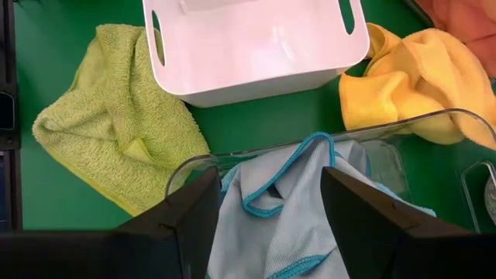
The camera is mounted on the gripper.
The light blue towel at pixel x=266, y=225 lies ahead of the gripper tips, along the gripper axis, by six centimetres.
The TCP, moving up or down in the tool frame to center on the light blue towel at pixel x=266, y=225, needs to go seven centimetres down.
